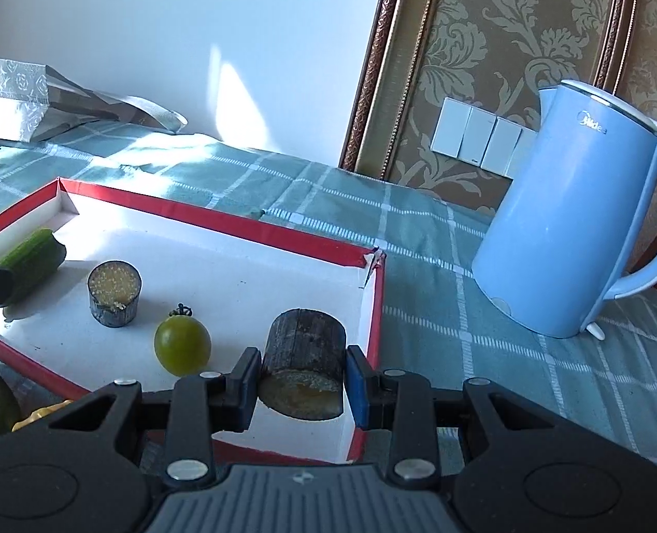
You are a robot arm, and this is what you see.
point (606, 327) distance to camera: 37.3 cm
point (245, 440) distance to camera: 18.9 cm
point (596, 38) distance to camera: 42.9 cm
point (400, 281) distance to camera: 35.3 cm
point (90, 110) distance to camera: 51.9 cm
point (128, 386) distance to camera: 8.1 cm
